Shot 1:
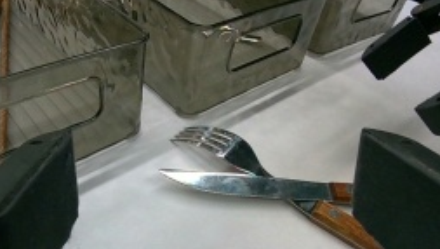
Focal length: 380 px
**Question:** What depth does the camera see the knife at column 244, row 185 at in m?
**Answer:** 0.233 metres.

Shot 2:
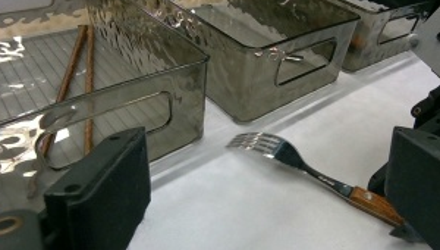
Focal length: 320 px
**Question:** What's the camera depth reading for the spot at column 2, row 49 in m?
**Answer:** 0.360 metres.

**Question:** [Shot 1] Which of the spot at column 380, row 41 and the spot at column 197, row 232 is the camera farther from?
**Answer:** The spot at column 380, row 41.

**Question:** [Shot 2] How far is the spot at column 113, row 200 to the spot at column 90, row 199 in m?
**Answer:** 0.011 metres.

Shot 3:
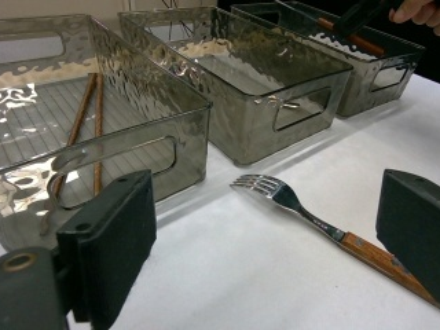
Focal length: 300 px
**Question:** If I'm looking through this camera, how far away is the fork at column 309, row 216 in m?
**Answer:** 0.232 metres.

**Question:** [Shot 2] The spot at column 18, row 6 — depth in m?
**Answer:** 0.365 metres.

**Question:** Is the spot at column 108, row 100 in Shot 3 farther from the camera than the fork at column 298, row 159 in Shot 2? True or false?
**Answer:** True.

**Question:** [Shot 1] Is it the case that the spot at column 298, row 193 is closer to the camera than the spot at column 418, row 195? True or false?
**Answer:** False.

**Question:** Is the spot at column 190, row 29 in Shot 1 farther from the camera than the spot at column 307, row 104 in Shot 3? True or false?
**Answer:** False.

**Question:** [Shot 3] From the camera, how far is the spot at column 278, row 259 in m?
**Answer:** 0.212 metres.

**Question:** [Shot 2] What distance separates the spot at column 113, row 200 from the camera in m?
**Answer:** 0.077 metres.

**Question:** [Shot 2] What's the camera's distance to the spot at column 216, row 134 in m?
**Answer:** 0.278 metres.

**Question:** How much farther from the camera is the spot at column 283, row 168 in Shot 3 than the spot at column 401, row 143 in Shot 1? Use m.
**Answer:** 0.204 metres.

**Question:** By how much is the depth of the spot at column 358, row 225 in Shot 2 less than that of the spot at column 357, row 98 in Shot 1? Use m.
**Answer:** 0.133 metres.

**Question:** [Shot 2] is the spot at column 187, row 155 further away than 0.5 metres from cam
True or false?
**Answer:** False.

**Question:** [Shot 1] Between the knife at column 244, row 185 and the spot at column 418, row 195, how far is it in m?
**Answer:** 0.158 metres.

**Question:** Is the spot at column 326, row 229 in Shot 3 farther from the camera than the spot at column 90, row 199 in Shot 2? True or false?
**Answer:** True.

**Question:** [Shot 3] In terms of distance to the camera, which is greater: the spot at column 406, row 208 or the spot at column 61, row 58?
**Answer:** The spot at column 61, row 58.

